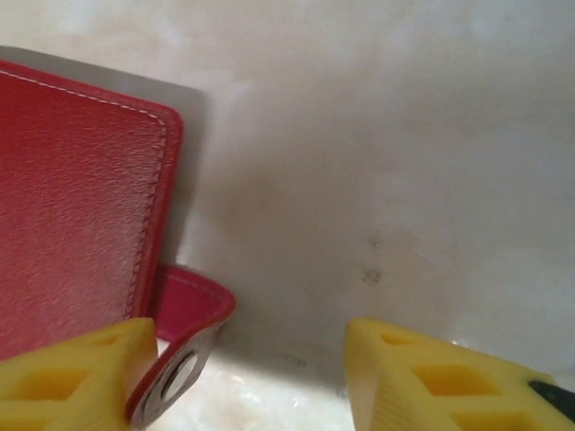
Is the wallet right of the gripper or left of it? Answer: Left
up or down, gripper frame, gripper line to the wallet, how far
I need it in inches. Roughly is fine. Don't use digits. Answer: One inch up
